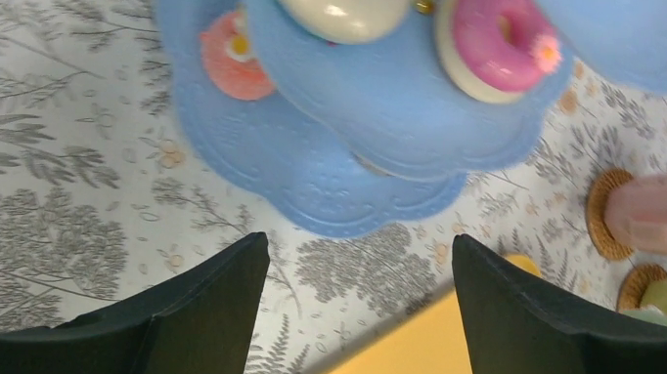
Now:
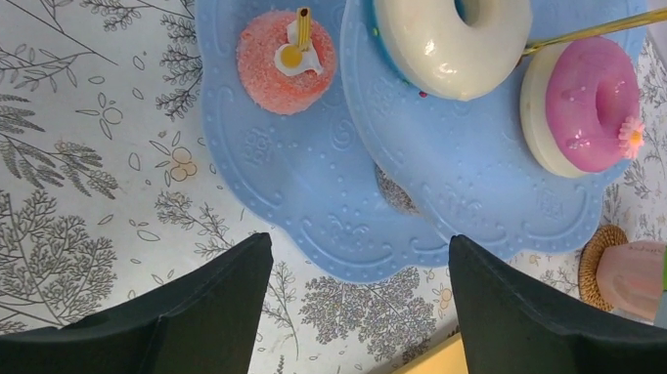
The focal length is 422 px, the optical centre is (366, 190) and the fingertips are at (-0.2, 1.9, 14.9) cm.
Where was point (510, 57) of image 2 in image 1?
out of view
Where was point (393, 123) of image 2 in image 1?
[309, 73]
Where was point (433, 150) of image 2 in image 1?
[355, 93]
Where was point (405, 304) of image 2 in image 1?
[399, 261]
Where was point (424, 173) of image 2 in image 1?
[348, 112]
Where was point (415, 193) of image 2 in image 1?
[340, 130]
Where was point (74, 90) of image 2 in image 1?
[73, 103]
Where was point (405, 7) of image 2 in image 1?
out of view
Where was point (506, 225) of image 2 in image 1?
[440, 151]
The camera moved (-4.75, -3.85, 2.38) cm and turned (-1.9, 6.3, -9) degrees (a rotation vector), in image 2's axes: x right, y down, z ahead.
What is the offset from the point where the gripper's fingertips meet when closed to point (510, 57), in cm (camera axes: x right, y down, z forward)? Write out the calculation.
Same point in image 1: out of view, so can't triangulate
Depth ≈ 16.4 cm
Right of the camera = (x - centre x) · depth / focal length = (510 - 366) · 16.4 / 422 = 5.6 cm
Down from the camera = (y - centre y) · depth / focal length = (57 - 190) · 16.4 / 422 = -5.2 cm
Offset = (right, down, depth) - fingertips = (5.6, -5.2, 16.4) - (-0.2, 1.9, 14.9) = (5.8, -7.1, 1.5) cm
Would the fingertips close on that exact spot? no
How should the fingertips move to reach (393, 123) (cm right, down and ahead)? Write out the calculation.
Same point in image 1: (309, 73)
Lens distortion: small
Corrected for the turn = (309, 73) rotated by (1.9, -6.3, 9) degrees = (281, 44)
Disparity in x = 281 - 393 = -112 px
Pixels from centre = 281 - 366 = -85 px
Depth = (focal length · move right - pixels from centre · move ahead) / disparity = (422 · (-4.75) - (-85) · 2.38) / (-112) = (-2004.5 - (-202.3)) / (-112) = -1802.2 / (-112) = 16.1 cm
Right of the camera = (x - centre x) · depth / focal length = (393 - 366) · 16.1 / 422 = 1.0 cm
Down from the camera = (y - centre y) · depth / focal length = (123 - 190) · 16.1 / 422 = -2.6 cm
Offset = (right, down, depth) - fingertips = (1.0, -2.6, 16.1) - (-0.2, 1.9, 14.9) = (1.2, -4.5, 1.2) cm
Would the fingertips close on that exact spot? no
